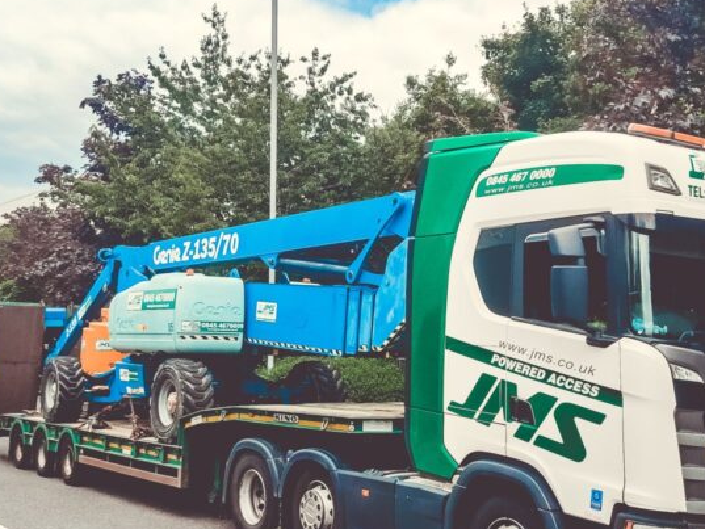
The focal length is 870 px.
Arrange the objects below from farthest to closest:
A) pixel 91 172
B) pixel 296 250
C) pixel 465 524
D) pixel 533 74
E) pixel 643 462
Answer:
pixel 91 172 → pixel 533 74 → pixel 296 250 → pixel 465 524 → pixel 643 462

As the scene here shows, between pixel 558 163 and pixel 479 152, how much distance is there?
928 millimetres

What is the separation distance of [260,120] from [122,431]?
1170cm

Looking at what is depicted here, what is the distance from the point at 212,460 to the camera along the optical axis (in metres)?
10.3

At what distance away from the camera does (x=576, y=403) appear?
593 cm

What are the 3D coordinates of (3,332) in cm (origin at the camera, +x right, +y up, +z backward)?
(-604, -120, -1546)

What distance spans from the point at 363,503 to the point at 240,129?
15.6 m

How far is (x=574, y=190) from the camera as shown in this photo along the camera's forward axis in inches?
247

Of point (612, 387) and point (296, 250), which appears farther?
point (296, 250)

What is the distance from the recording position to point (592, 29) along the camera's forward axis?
587 inches

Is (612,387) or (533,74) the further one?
(533,74)

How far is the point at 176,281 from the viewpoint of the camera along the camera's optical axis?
10.8m

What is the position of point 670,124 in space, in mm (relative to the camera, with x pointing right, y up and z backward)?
(4348, 1919, -11734)

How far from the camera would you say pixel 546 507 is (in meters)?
5.98

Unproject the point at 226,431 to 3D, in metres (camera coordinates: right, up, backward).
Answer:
(-1.42, -1.90, -9.94)

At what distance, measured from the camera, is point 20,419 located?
14.6 metres

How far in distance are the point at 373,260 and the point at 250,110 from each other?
543 inches

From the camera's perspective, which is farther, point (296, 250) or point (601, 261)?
point (296, 250)

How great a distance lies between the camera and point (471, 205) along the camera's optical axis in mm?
7124

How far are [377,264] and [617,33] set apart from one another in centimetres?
821

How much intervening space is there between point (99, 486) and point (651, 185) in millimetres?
10023

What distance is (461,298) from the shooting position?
7005 mm

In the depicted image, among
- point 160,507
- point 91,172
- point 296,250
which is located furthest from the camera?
point 91,172
